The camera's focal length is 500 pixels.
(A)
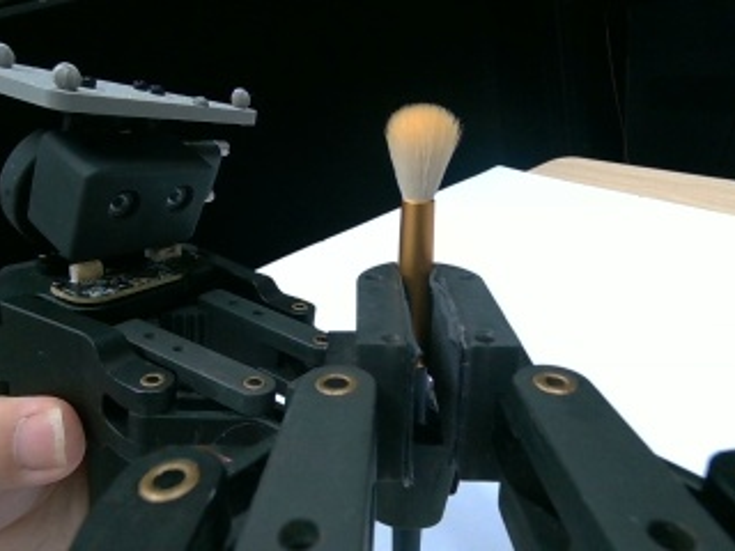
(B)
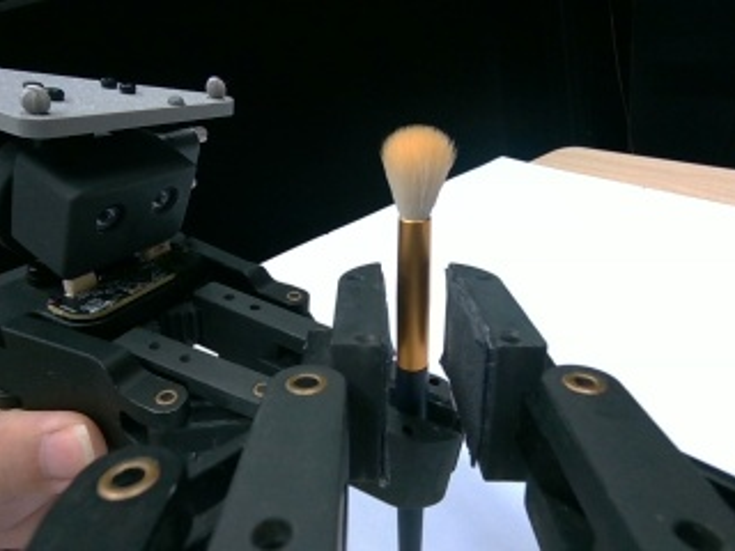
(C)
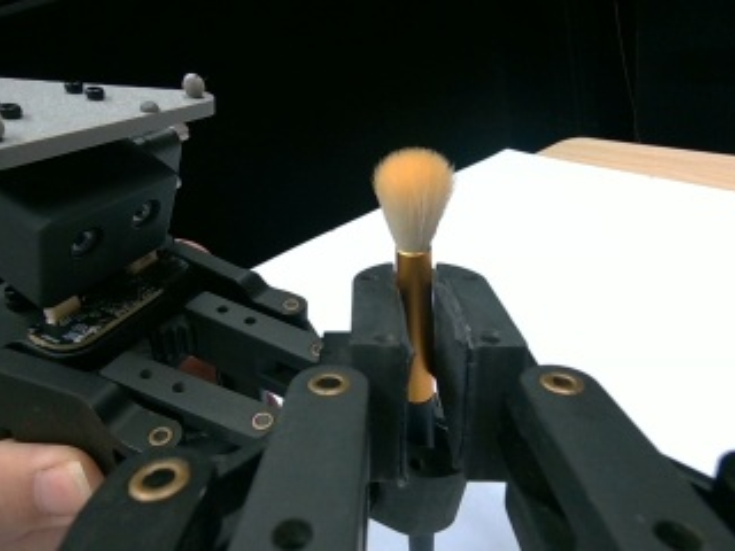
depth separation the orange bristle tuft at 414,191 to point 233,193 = 41.4 inches.
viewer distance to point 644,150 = 21.4 inches.
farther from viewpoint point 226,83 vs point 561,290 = Point 226,83.
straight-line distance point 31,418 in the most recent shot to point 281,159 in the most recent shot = 43.4 inches.
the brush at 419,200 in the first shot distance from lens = 3.7 inches.
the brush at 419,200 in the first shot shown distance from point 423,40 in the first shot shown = 54.7 inches.
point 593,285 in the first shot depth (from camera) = 13.8 inches.
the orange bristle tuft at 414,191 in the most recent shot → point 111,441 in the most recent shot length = 3.5 inches.
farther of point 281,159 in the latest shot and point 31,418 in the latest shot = Point 281,159 in the latest shot.
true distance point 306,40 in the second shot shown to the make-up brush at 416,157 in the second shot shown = 46.7 inches.
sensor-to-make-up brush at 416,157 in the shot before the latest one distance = 3.4 inches.
